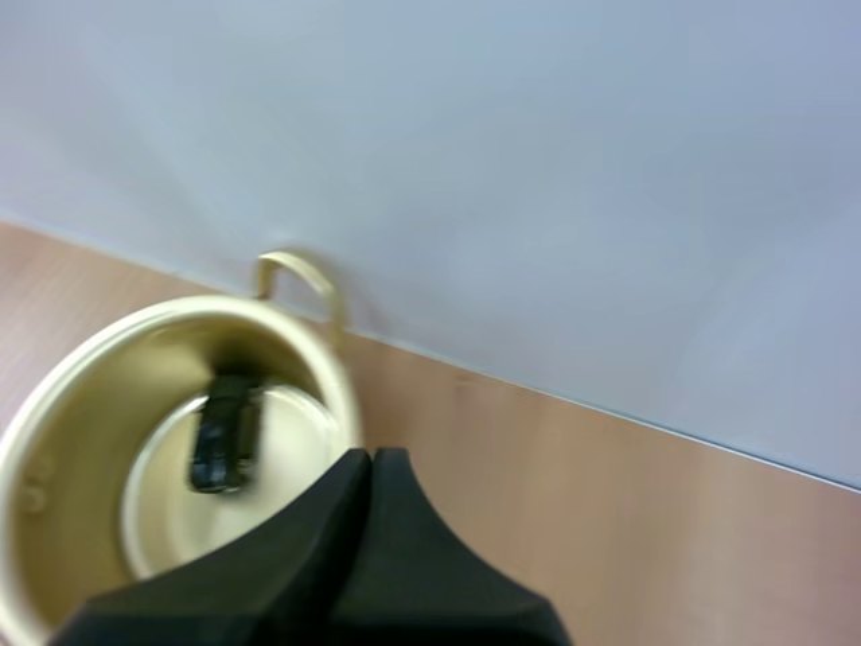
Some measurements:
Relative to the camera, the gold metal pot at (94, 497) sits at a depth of 26 cm.
